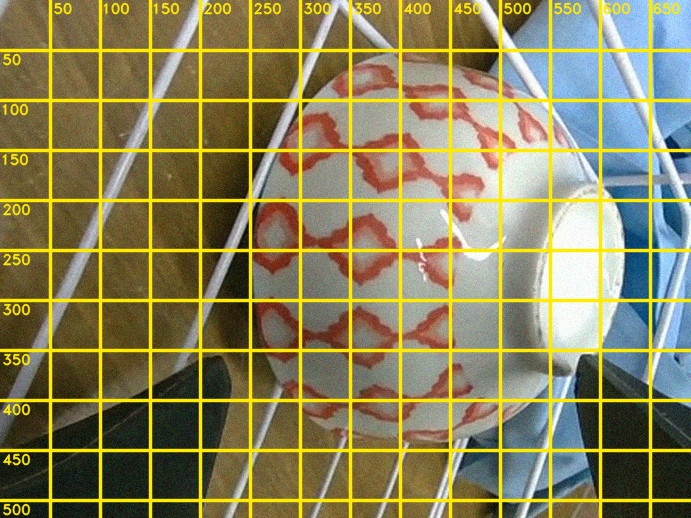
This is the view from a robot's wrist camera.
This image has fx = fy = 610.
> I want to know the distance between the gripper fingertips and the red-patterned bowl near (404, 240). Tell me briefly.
The distance separating the red-patterned bowl near (404, 240) from the fingertips is 1.4 in.
